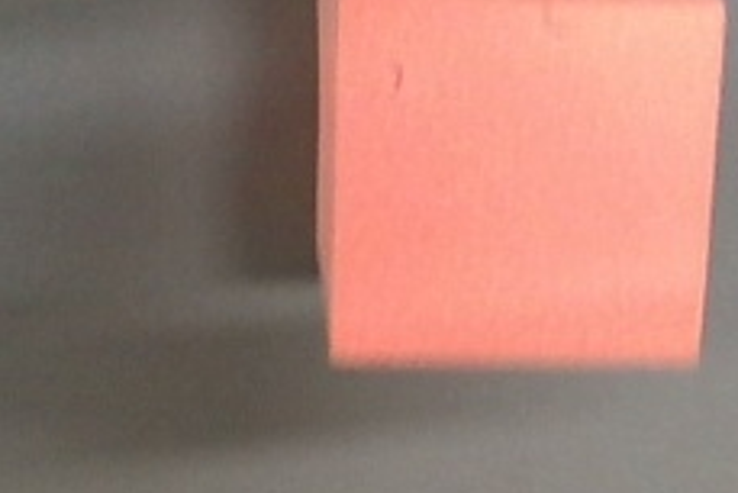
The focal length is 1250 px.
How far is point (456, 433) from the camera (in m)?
0.274
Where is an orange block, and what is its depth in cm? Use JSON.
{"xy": [520, 111], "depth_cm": 19.9}
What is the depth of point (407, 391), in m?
0.272
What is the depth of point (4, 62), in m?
0.256
